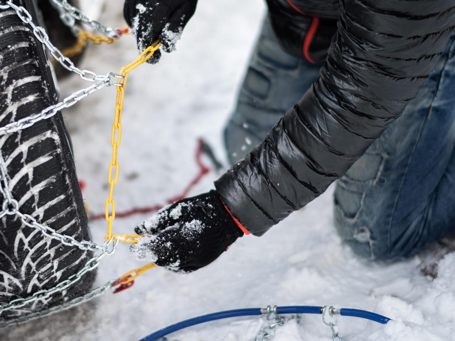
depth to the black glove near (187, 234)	98.0 centimetres
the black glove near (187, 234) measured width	9.6 centimetres
